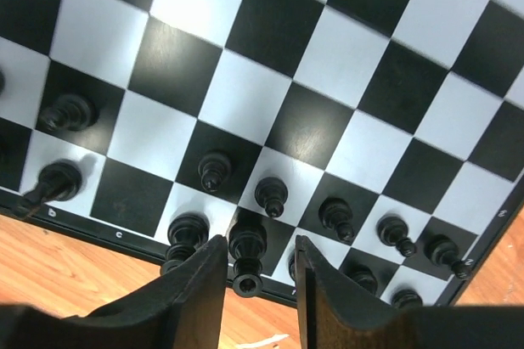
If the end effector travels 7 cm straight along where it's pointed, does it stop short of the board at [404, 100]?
no
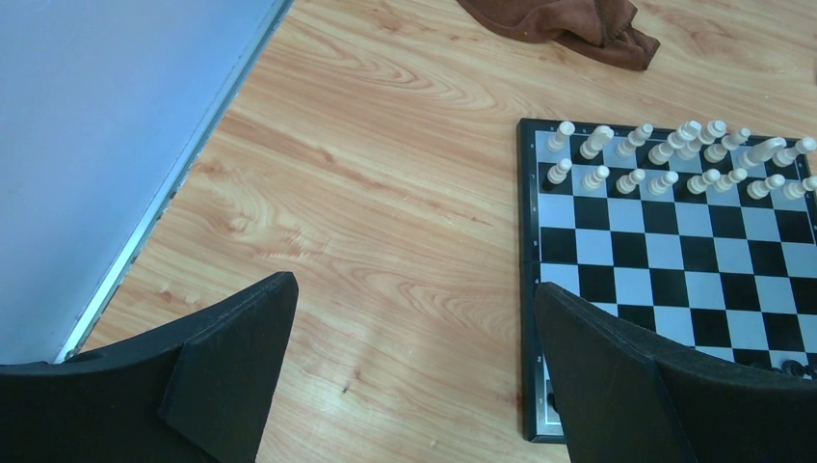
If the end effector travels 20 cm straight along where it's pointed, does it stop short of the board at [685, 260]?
no
